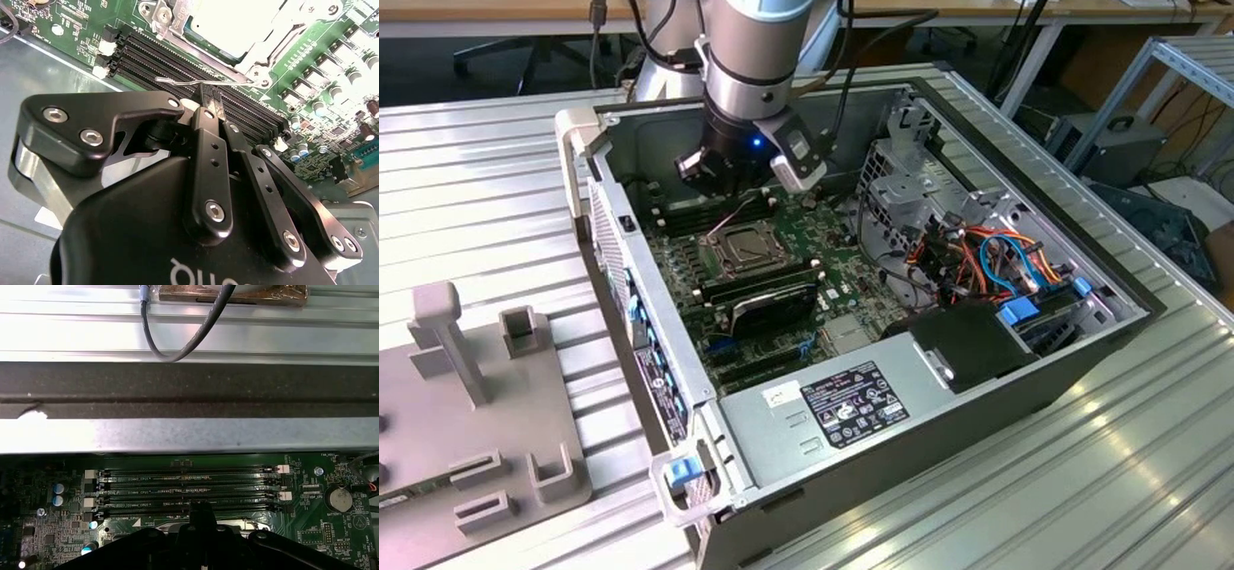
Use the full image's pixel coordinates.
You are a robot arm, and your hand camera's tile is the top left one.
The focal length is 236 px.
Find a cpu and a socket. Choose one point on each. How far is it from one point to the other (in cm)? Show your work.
Cpu: pixel (237, 20), depth: about 13.7 cm
Socket: pixel (248, 65), depth: about 15.7 cm
Gap across the image: about 2.4 cm
Depth gap = 15.7 - 13.7 = 2.0 cm
Total distance = sqrt(gap across the image^2 + depth gap^2) = sqrt(2.4^2 + 2.0^2) = 3.1 cm
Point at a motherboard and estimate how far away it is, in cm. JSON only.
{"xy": [78, 24], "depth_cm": 16.4}
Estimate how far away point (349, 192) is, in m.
0.199
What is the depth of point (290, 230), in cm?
7.8
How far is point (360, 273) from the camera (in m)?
0.149
